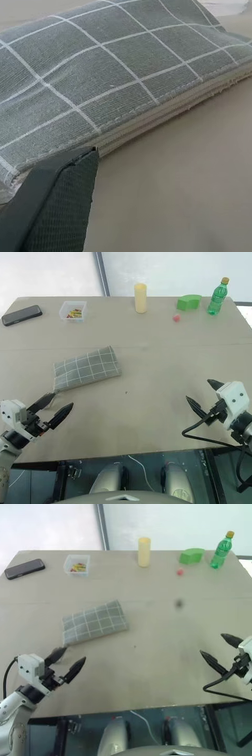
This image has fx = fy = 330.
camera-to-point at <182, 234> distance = 14.0 centimetres
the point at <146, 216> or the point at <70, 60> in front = the point at <146, 216>
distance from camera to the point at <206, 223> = 14.4 centimetres
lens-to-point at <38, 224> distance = 6.4 centimetres
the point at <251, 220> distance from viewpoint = 14.4 centimetres
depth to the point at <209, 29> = 27.3 centimetres
